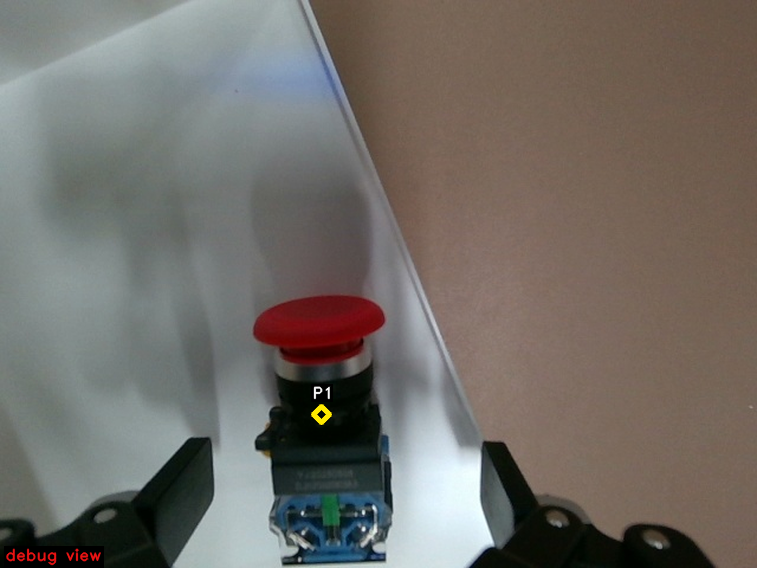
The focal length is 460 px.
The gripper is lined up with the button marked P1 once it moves one centimetre left and three centimetres up.
